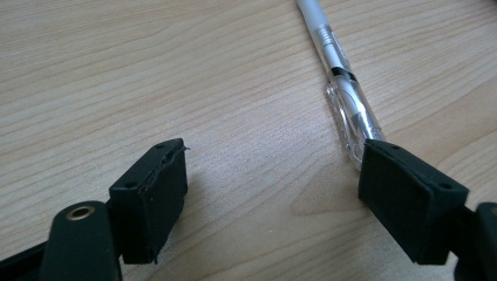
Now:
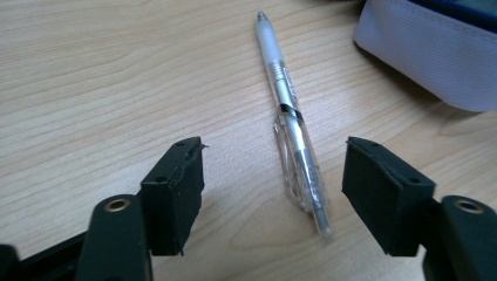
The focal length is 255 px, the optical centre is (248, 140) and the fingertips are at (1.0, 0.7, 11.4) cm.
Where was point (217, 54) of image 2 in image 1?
[259, 24]
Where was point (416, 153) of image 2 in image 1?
[484, 117]
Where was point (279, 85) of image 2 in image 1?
[328, 49]
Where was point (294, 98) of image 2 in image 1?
[347, 62]
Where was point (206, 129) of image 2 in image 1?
[255, 96]
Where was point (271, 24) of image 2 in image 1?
out of view
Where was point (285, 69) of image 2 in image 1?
[334, 33]
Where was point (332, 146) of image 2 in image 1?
[398, 107]
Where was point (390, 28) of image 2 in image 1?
out of view
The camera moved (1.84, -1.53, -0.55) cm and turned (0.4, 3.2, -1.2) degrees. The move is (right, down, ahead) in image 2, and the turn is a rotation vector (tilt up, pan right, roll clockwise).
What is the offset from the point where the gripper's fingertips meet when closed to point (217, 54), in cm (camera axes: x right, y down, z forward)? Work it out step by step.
Same point in image 1: (259, 24)
Lens distortion: small
With the camera's turn undone = (259, 24) rotated by (-0.4, -3.2, 1.2) degrees = (247, 26)
Disparity in x = 247 - 217 = 30 px
Pixels from centre = 247 - 248 = -1 px
Depth = (focal length * move right - pixels from centre * move ahead) / disparity = (255 * 1.84 - (-1) * (-0.55)) / 30 = (469.2 - 0.55) / 30 = 468.65 / 30 = 15.6 cm
Right of the camera = (x - centre x) * depth / focal length = (217 - 248) * 15.6 / 255 = -1.9 cm
Down from the camera = (y - centre y) * depth / focal length = (54 - 140) * 15.6 / 255 = -5.3 cm
Offset = (right, down, depth) - fingertips = (-1.9, -5.3, 15.6) - (1.0, 0.7, 11.4) = (-2.9, -6.0, 4.2) cm
Would the fingertips close on that exact spot? no
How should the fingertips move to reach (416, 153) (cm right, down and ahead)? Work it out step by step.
Same point in image 1: (484, 117)
Lens distortion: small
With the camera's turn undone = (484, 117) rotated by (-0.4, -3.2, 1.2) degrees = (459, 124)
Disparity in x = 459 - 416 = 43 px
Pixels from centre = 459 - 248 = 211 px
Depth = (focal length * move right - pixels from centre * move ahead) / disparity = (255 * 1.84 - 211 * (-0.55)) / 43 = (469.2 - (-116.05)) / 43 = 585.25 / 43 = 13.6 cm
Right of the camera = (x - centre x) * depth / focal length = (416 - 248) * 13.6 / 255 = 9.0 cm
Down from the camera = (y - centre y) * depth / focal length = (153 - 140) * 13.6 / 255 = 0.7 cm
Offset = (right, down, depth) - fingertips = (9.0, 0.7, 13.6) - (1.0, 0.7, 11.4) = (8.0, 0.0, 2.2) cm
Would the fingertips close on that exact spot? no
